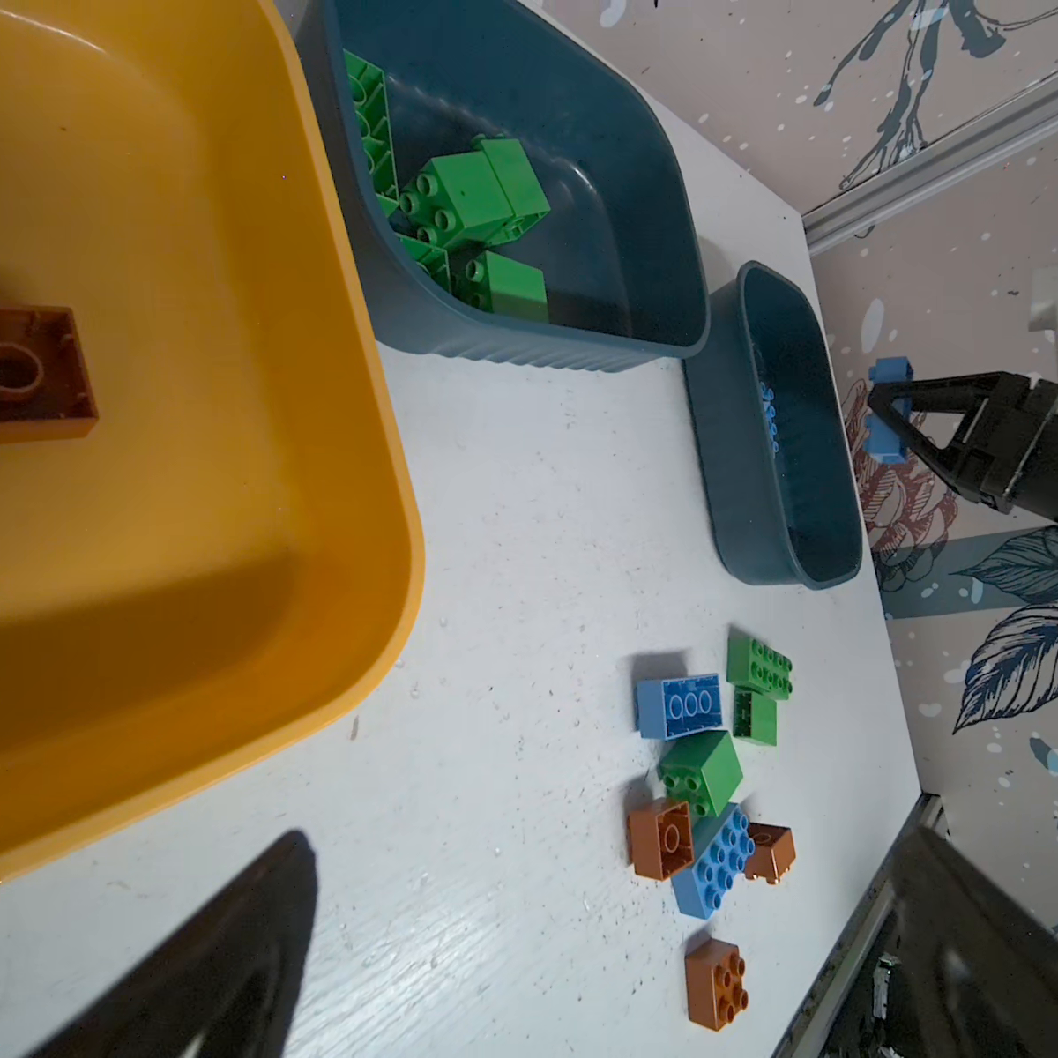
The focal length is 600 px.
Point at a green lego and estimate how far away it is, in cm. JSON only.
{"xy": [698, 765], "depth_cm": 35.6}
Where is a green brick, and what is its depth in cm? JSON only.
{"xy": [757, 666], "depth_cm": 44.5}
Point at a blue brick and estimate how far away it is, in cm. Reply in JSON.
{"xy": [681, 707], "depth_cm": 36.8}
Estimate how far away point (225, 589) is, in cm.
20.9
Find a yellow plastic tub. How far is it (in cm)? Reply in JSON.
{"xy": [40, 651], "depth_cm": 17.2}
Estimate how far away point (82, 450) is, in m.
0.186
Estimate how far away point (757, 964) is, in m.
0.415
